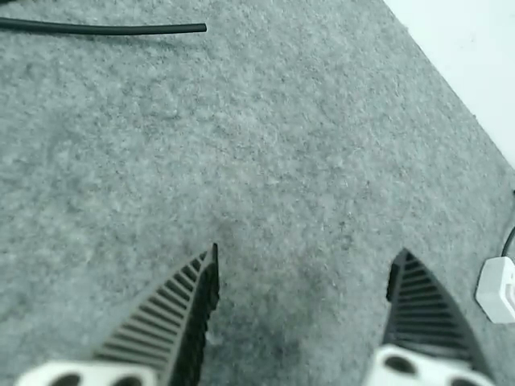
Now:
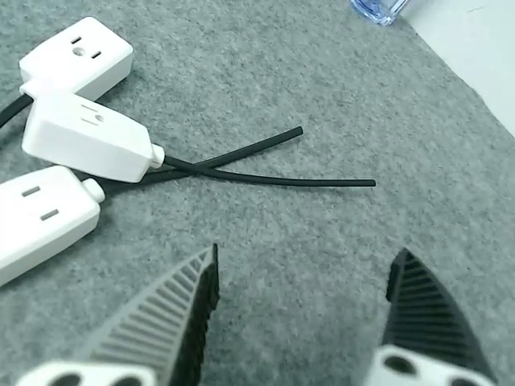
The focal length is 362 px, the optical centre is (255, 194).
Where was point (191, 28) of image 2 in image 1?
out of view
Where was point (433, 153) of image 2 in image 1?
[286, 1]
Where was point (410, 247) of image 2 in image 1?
[259, 103]
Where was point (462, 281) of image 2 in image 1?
[315, 134]
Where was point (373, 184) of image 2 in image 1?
[204, 29]
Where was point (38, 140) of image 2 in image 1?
out of view
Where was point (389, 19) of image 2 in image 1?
out of view
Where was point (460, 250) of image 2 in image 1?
[315, 104]
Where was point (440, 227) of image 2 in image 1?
[293, 82]
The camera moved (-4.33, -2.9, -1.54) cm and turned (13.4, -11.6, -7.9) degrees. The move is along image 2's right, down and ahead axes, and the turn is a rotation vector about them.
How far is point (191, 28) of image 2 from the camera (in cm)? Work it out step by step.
In image 1: out of view, so can't triangulate
Estimated depth ~ 20.4 cm
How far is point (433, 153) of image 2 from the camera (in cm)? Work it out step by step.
In image 1: (286, 1)
Lens distortion: small
Corrected for the turn = (286, 1) rotated by (-13.4, 11.6, 7.9) degrees = (376, 104)
Disparity in x = 376 - 433 = -57 px
Pixels from centre = 376 - 255 = 121 px
Depth = (focal length * move right - pixels from centre * move ahead) / disparity = (362 * (-4.33) - 121 * (-1.54)) / (-57) = (-1567.46 - (-186.34)) / (-57) = -1381.12 / (-57) = 24.2 cm
